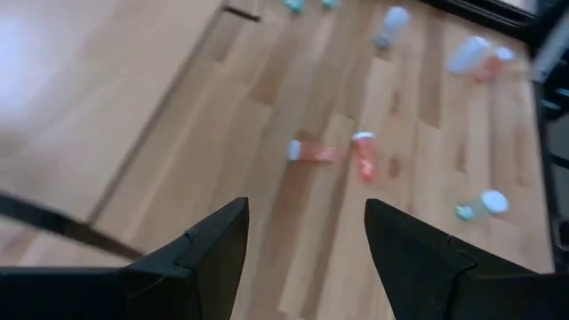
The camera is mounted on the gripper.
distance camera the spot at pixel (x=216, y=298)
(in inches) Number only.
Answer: 2.7
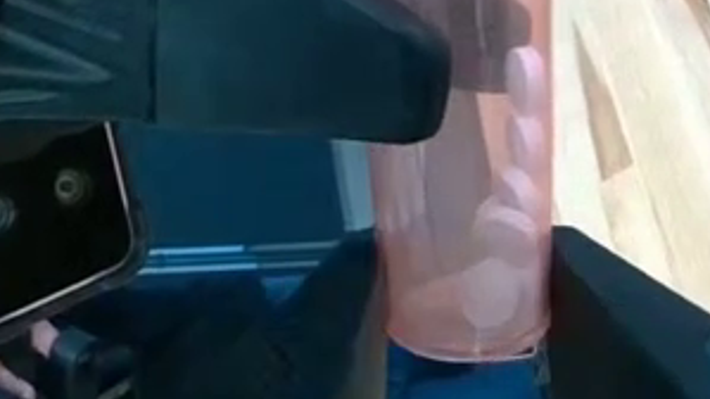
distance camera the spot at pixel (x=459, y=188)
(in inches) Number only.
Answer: 3.6
